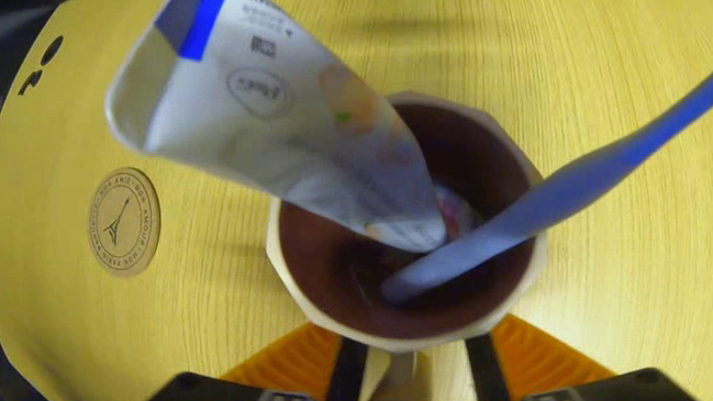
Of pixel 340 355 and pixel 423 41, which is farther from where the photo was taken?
pixel 423 41

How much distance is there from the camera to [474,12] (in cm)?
20.1

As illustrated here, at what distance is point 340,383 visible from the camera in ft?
0.289

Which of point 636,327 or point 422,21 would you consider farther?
point 422,21

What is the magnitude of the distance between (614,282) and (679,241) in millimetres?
55

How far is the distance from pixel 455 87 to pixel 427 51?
0.117 ft

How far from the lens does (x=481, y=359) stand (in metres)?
0.097

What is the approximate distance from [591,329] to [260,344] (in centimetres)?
18.9

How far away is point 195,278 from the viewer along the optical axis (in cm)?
21.0

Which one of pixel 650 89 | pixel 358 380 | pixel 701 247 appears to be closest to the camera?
pixel 358 380

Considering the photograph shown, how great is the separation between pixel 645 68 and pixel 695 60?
0.208 ft

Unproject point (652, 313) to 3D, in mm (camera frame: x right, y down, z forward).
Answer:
(166, 86, 143)

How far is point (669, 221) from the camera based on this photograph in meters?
0.149

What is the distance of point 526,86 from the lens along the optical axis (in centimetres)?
18.4

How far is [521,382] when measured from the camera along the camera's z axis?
79 millimetres

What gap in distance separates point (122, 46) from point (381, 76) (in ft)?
0.960

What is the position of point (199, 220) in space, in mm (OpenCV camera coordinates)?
(-103, 18, 216)

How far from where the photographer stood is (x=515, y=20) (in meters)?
0.193

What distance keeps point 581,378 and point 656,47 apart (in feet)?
0.847

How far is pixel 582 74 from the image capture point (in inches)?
6.95

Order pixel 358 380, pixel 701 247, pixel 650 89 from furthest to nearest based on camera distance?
pixel 650 89, pixel 701 247, pixel 358 380

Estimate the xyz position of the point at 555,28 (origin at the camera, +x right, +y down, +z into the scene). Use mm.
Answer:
(134, -132, 185)
